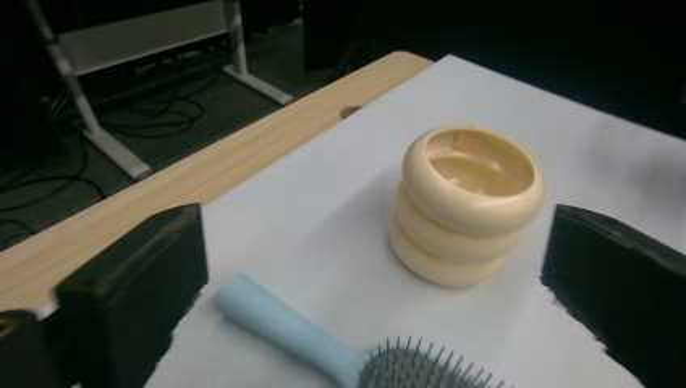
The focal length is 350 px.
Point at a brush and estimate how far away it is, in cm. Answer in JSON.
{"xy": [432, 369], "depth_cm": 21.3}
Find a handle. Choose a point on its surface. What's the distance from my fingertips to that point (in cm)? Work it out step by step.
Where the fingertips would meet: pixel (372, 217), depth ≈ 11.4 cm
Handle: pixel (251, 307), depth ≈ 23.9 cm
Ahead = object depth - fingertip depth = 23.9 - 11.4 = 12.5 cm
Right of the fingertips ≈ -7.2 cm
Down from the fingertips ≈ 7.0 cm
Distance = sqrt(ahead^2 + right^2 + down^2) = sqrt(12.5^2 + (-7.2)^2 + 7.0^2) = 16.0 cm
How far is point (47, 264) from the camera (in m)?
0.298
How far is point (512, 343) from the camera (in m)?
0.261
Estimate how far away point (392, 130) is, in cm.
44.5
